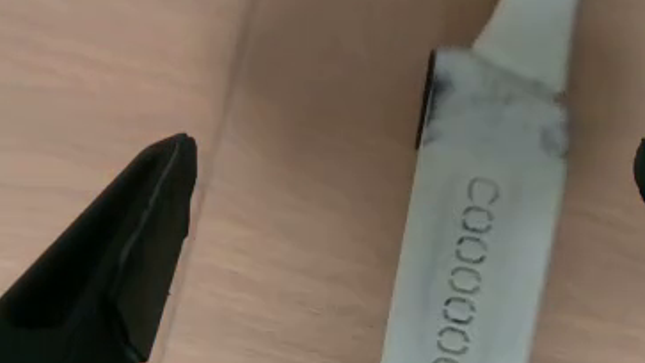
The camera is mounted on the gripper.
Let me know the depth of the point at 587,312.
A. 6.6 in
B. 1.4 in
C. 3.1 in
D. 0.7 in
A
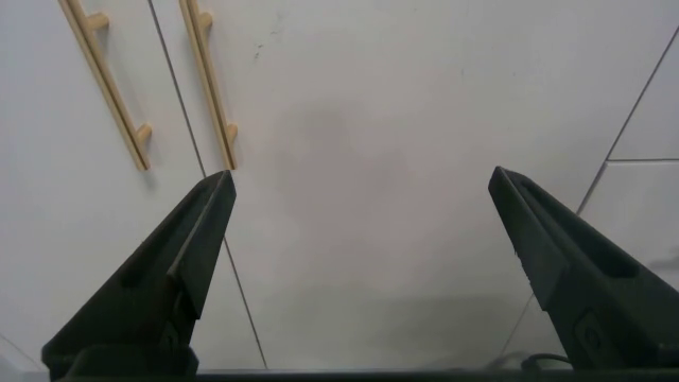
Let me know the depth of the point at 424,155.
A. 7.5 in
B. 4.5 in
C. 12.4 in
C
